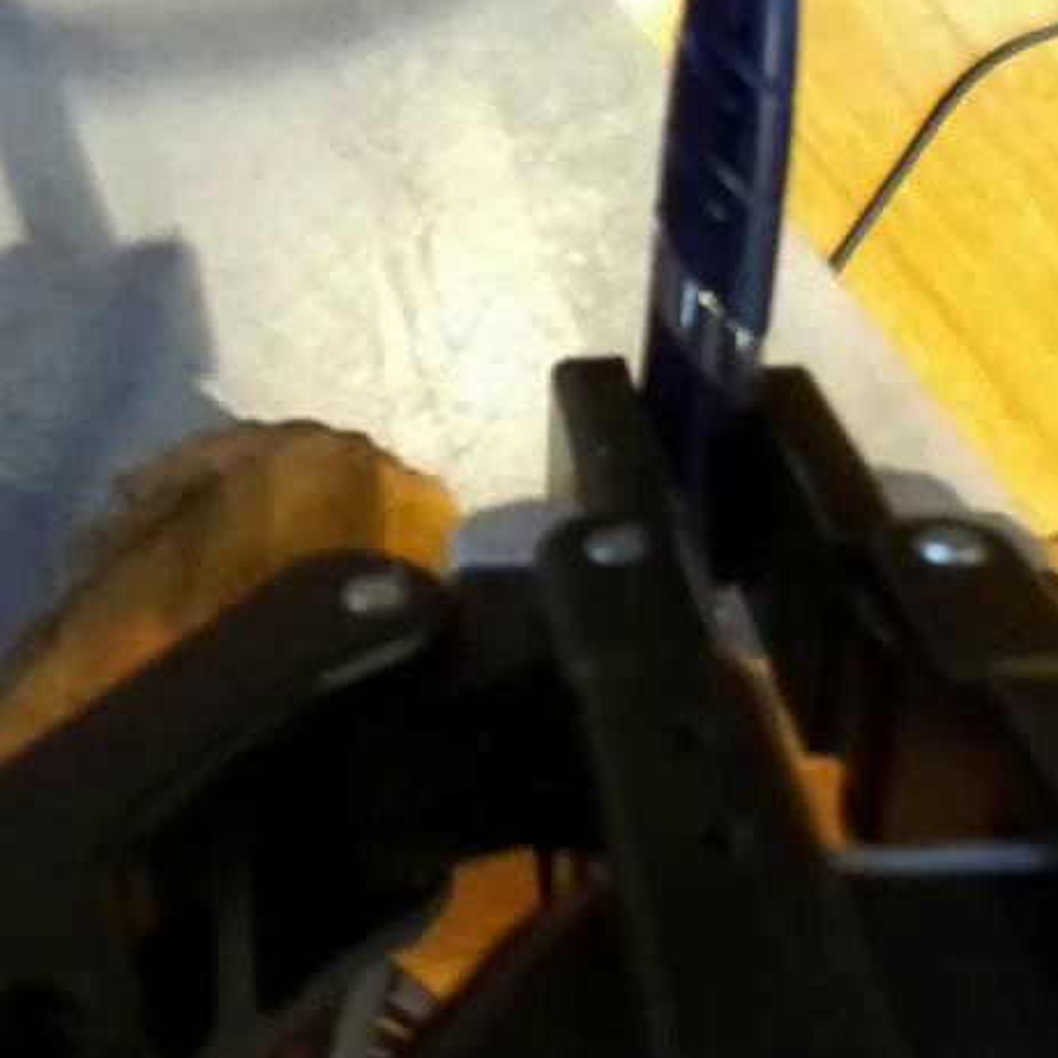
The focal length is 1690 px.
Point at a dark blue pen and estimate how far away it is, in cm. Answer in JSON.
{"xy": [731, 63], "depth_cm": 15.0}
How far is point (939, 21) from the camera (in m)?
1.221
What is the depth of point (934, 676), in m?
0.111
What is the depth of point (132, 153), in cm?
26.1
